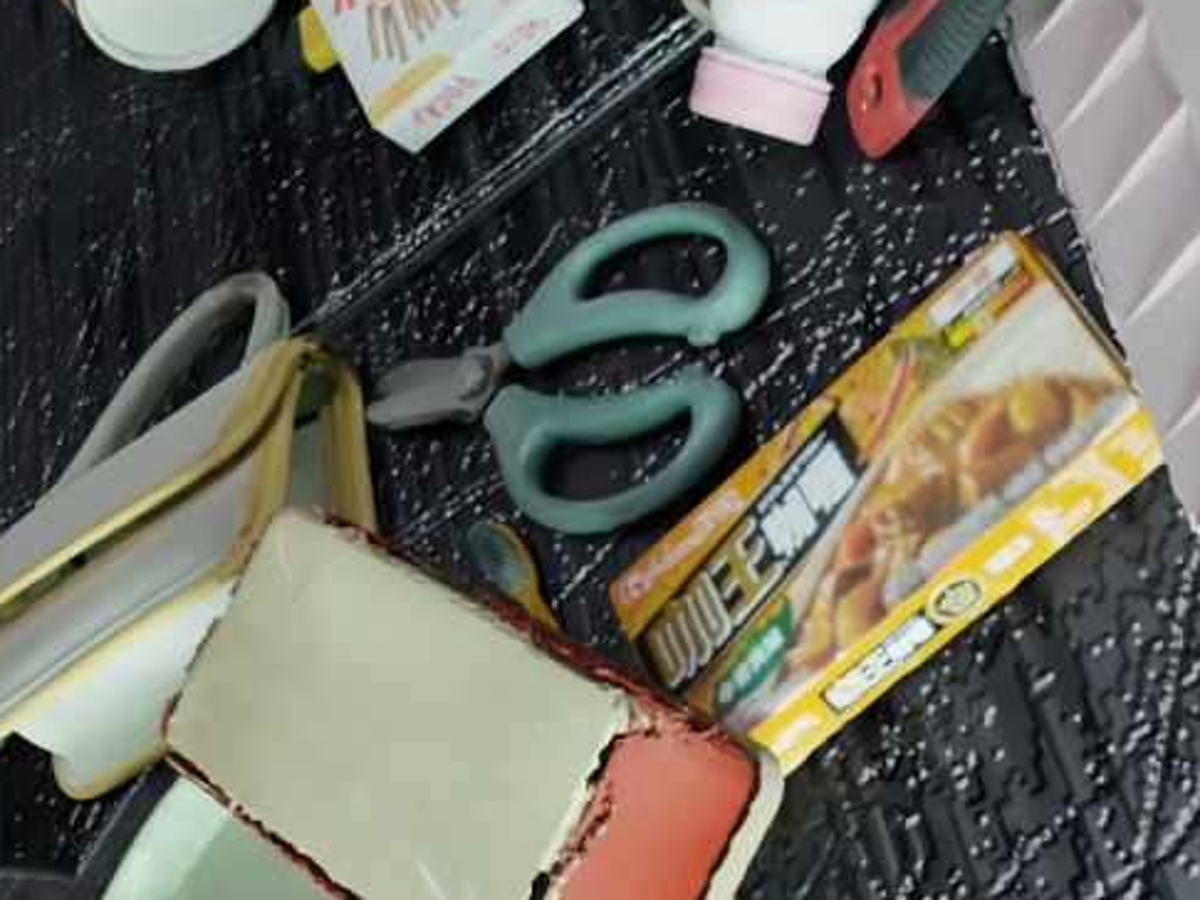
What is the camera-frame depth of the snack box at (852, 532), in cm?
60.2
